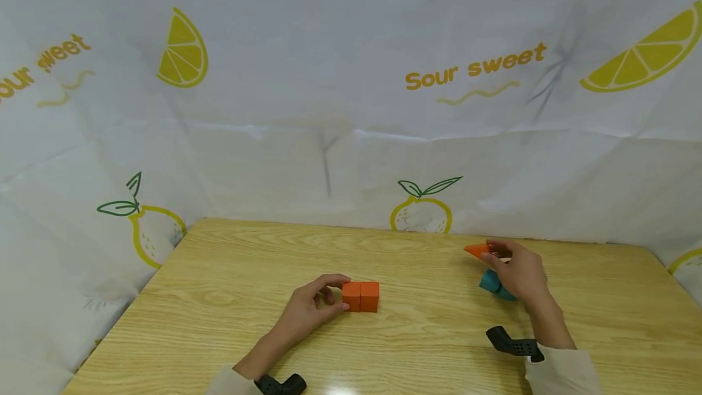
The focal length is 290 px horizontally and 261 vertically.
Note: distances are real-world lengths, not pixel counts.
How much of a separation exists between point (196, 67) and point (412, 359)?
0.58 meters

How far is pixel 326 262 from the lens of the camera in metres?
0.59

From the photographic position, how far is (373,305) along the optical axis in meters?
0.49

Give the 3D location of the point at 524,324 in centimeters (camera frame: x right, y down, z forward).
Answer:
(28.6, 23.2, 46.7)

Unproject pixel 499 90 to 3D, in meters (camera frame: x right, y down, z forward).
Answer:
(0.199, -0.159, 0.391)

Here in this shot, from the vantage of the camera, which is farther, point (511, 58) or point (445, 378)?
point (445, 378)

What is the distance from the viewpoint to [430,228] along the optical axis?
64.6 centimetres

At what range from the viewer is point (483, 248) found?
52.5 cm

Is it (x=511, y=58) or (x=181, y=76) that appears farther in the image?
(x=181, y=76)

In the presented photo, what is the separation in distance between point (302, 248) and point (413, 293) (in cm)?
24.7

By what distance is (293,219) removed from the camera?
680 mm

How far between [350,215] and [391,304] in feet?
0.74

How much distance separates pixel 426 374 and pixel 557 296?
0.961 ft

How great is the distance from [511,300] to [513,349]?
138 mm

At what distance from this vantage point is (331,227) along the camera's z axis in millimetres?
674

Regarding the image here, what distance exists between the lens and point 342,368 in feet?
1.40

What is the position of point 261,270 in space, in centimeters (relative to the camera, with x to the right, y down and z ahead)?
(-17.7, 16.0, 57.6)

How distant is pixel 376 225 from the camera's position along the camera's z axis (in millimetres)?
656

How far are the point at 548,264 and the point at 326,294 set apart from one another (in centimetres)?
43.7

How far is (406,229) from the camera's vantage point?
2.122 feet

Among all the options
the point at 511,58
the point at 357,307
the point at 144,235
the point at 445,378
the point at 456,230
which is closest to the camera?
the point at 511,58

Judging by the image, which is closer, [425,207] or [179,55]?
[179,55]

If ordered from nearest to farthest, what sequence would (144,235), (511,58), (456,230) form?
(511,58), (144,235), (456,230)
